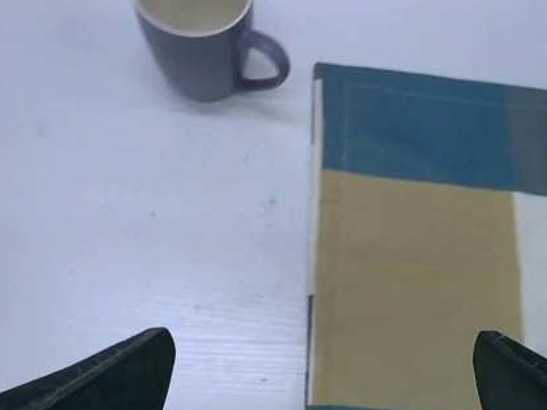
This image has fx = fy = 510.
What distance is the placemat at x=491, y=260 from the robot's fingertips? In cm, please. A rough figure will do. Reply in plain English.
Straight-line range from the fingertips to the placemat at x=491, y=260: 32 centimetres.
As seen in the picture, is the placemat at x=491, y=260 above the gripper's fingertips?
Yes.
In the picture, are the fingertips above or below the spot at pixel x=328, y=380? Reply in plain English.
The fingertips appear above the spot at pixel x=328, y=380 in the picture.
